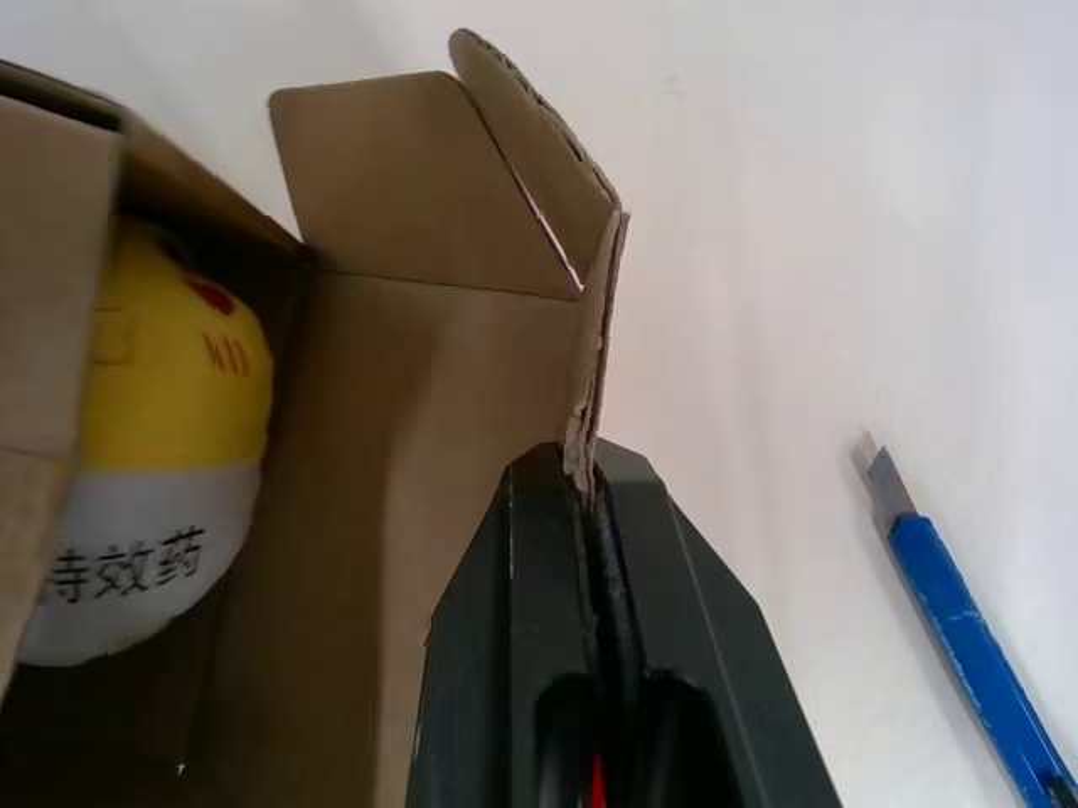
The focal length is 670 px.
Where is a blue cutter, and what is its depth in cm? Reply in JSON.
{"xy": [989, 682], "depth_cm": 17.4}
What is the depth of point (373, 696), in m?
0.124
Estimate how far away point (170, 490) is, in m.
0.111
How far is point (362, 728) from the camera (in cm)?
12.3
